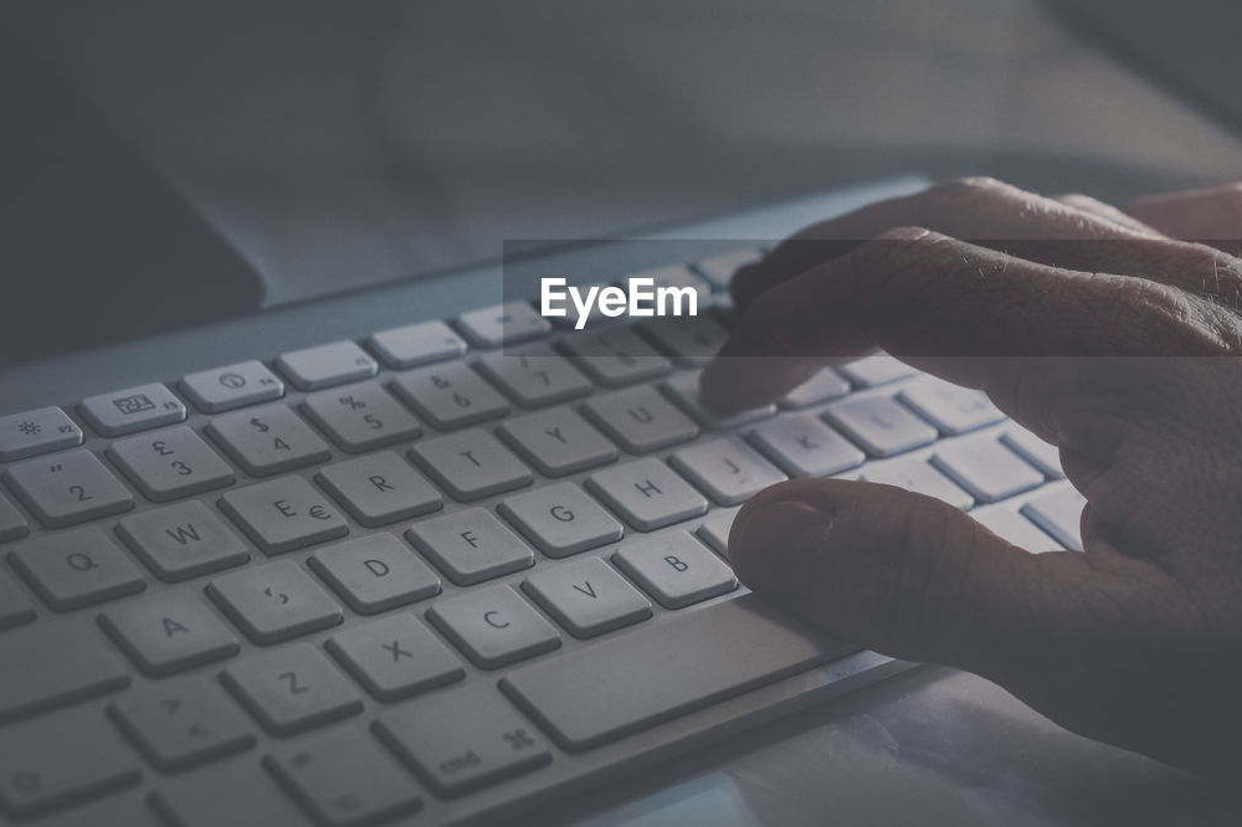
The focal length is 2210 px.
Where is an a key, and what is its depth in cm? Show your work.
Location: (667, 672)
Edges: (524, 707), (832, 636)
Span in the image = sqrt((832 - 524)^2 + (707 - 636)^2) = 316 px
Actual span: about 5.5 cm
Distance = focal length * actual span / span in the image = 2210 * 5.5 / 316 = 38.5 cm
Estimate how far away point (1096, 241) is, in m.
0.49
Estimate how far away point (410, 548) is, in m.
0.40
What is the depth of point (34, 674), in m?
0.36
